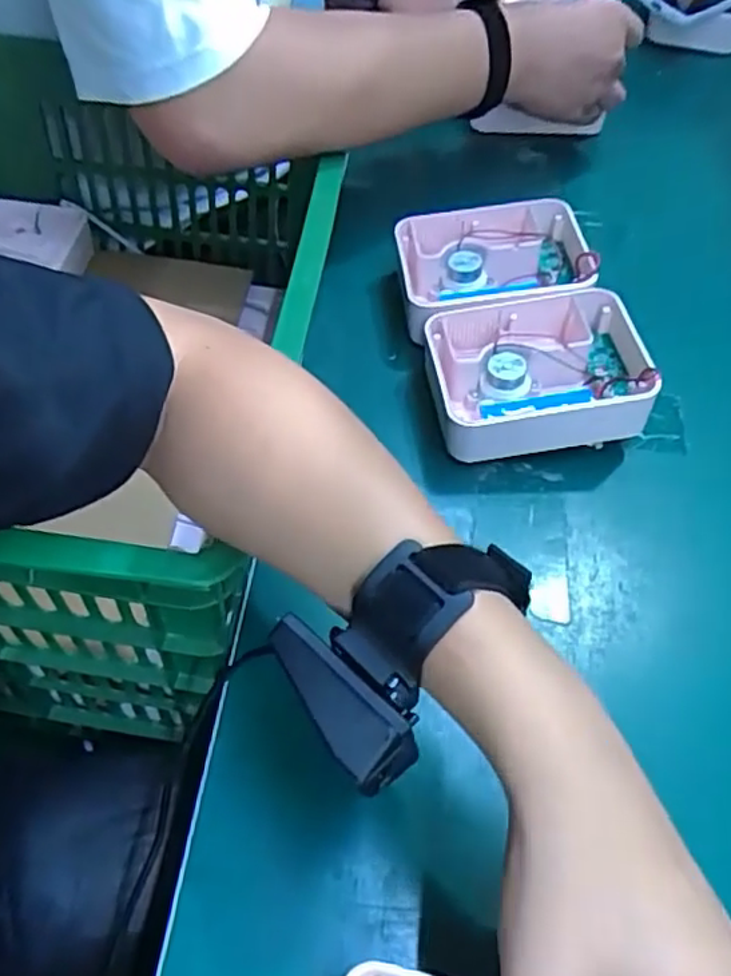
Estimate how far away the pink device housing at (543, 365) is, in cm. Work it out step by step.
Edge pixels: (431, 393), (653, 359)
Physical size ≈ 14.4 cm
Size in pixels = √((653 − 431)² + (393 − 359)²) = 225 px
Focal length ≈ 750 px
Distance from the camera = focal length × physical size / size in pixels = 750 × 14.4 / 225 = 48.0 cm
